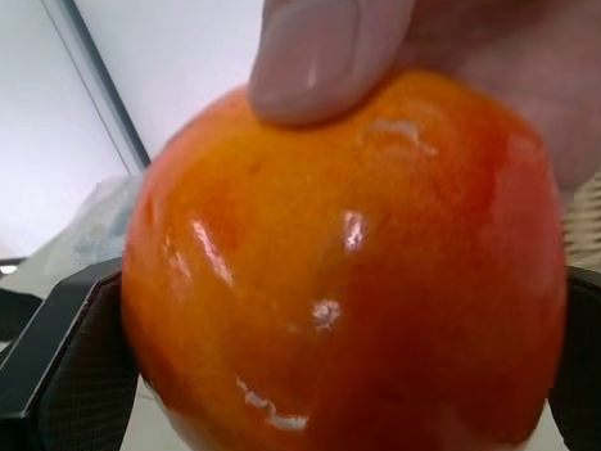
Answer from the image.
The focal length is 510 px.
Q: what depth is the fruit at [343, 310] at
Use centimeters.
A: The camera is 6.2 centimeters from the fruit at [343, 310].
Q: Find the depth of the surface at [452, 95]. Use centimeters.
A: Approximately 7.0 centimeters.
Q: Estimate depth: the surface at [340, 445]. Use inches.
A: About 2.5 inches.
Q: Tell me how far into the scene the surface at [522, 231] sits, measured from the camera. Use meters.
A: The surface at [522, 231] sits about 0.067 meters away.
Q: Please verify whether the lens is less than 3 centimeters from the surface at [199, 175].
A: no
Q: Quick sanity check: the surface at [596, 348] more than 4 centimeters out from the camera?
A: yes
